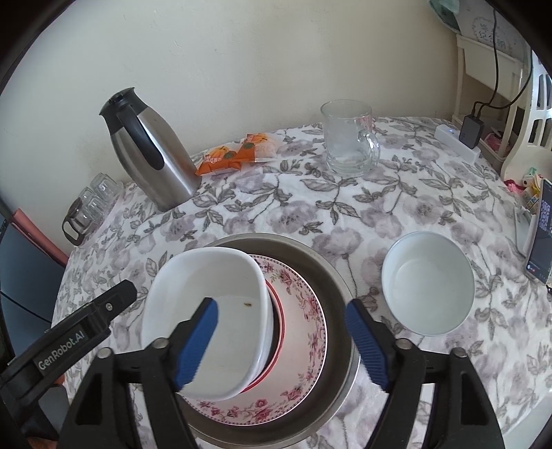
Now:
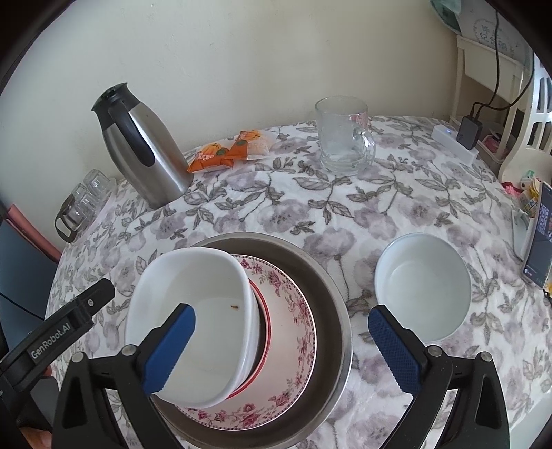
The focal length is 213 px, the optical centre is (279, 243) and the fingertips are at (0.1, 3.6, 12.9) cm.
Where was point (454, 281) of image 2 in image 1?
[458, 278]
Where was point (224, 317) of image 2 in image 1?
[236, 315]
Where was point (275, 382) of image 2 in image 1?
[286, 378]
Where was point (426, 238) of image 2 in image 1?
[431, 236]
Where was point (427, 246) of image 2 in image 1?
[431, 244]
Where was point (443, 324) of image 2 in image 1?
[448, 319]
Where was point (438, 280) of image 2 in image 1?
[443, 276]
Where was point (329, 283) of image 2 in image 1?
[339, 280]
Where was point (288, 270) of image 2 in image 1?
[299, 269]
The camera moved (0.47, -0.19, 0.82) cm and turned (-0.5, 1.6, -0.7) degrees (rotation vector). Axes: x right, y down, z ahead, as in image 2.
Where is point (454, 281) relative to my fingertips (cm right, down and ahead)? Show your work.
Same point in image 1: (458, 278)
Lens distortion: too large to triangulate
Depth ~ 16.8 cm
Right of the camera ~ 18.7 cm
Down from the camera ~ 4.0 cm
From the fingertips = (right, down, depth) - fingertips = (18.7, 4.0, 16.8) - (0.1, 3.6, 12.9) = (18.6, 0.4, 3.9) cm
Is that point where the fingertips would close? no
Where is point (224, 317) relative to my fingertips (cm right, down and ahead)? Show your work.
Same point in image 1: (236, 315)
Lens distortion: small
With the camera's turn undone = (236, 315) rotated by (0.5, -1.6, 0.7) degrees = (229, 313)
Parallax in x = 229 - 224 = 5 px, too small to triangulate
Depth ~ 17.5 cm
Right of the camera ~ -4.9 cm
Down from the camera ~ 6.5 cm
From the fingertips = (right, down, depth) - fingertips = (-4.9, 6.5, 17.5) - (0.1, 3.6, 12.9) = (-5.0, 2.9, 4.6) cm
Is that point where the fingertips would close? no
